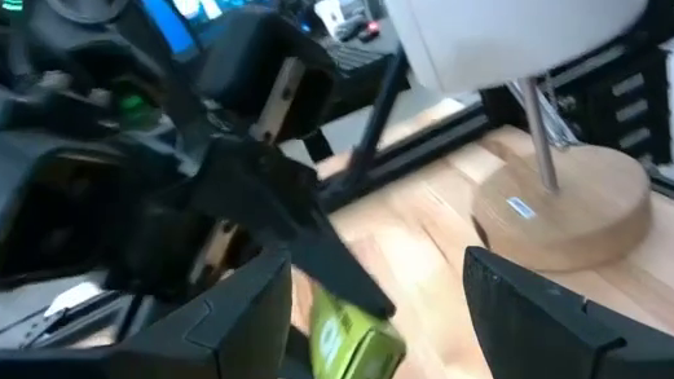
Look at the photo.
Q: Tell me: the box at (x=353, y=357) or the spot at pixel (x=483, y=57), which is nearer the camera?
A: The box at (x=353, y=357)
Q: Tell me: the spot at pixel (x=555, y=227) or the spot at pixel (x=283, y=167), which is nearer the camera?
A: The spot at pixel (x=283, y=167)
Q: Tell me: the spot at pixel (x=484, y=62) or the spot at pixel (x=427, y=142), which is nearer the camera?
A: The spot at pixel (x=484, y=62)
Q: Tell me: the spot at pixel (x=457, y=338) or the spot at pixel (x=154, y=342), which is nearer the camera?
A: The spot at pixel (x=154, y=342)
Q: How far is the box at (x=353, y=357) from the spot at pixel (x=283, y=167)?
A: Approximately 0.078 m
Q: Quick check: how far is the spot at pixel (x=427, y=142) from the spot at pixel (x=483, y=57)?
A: Approximately 0.325 m
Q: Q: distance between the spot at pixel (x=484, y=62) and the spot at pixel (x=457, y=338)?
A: Approximately 0.201 m
